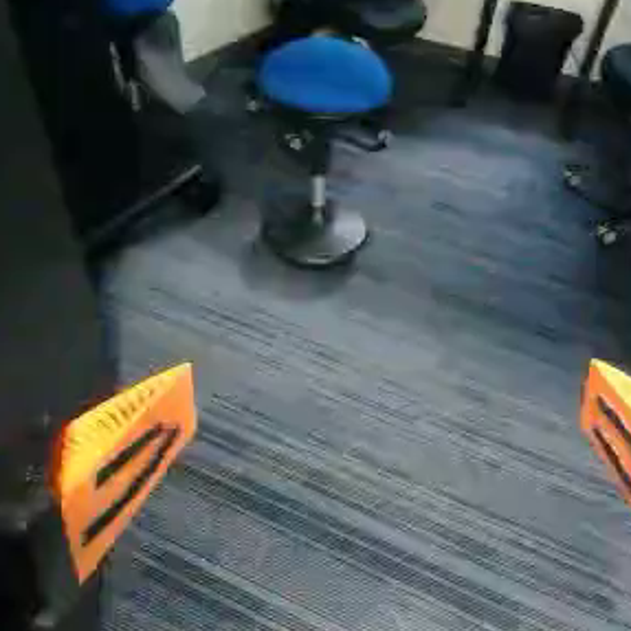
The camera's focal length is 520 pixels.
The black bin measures 0.3 m across.
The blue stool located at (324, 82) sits 1.2 m from the camera.
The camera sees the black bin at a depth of 2.5 m.
